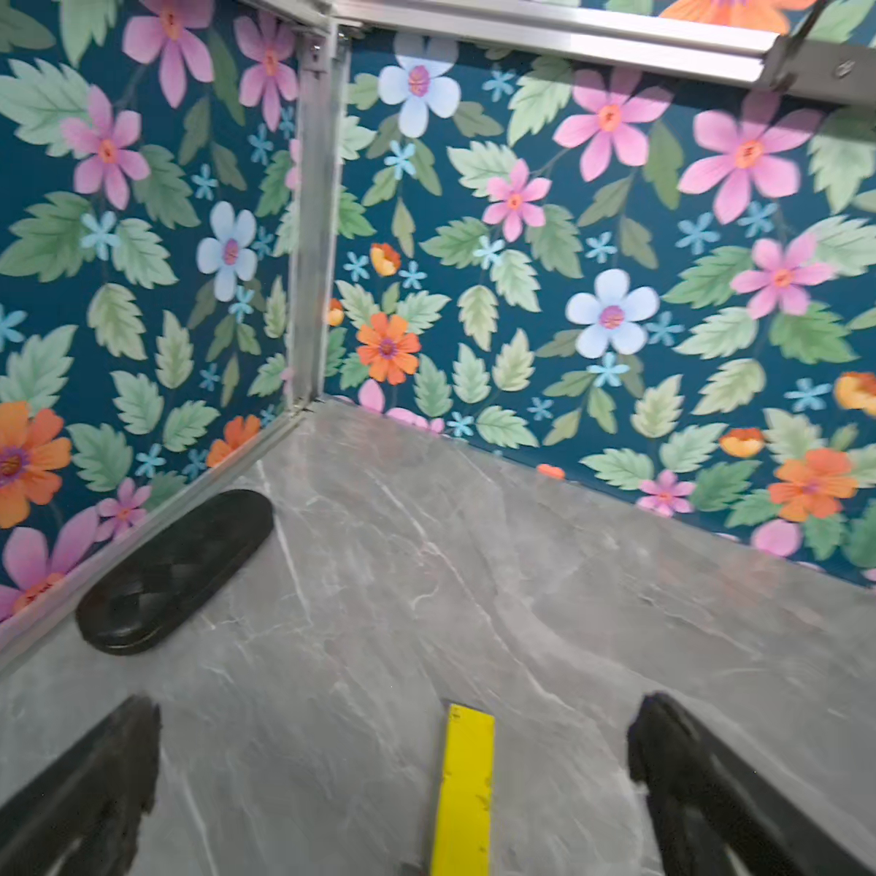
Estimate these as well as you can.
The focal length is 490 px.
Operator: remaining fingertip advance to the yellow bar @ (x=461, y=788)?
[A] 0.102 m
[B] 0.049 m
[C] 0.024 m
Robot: [A] 0.102 m
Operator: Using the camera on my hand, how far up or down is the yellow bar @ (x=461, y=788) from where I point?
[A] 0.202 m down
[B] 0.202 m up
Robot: [A] 0.202 m down
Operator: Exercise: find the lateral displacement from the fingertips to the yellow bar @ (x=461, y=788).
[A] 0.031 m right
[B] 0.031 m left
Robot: [A] 0.031 m right
